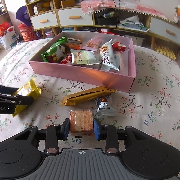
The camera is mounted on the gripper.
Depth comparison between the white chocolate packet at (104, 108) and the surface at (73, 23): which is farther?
surface at (73, 23)
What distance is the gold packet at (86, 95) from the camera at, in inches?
7.1
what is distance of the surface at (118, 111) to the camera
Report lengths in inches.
7.3
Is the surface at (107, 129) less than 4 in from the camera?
Yes
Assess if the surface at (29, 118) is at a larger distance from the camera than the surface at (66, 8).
No
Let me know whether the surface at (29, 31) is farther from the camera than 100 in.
No
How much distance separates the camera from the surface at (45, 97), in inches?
8.2
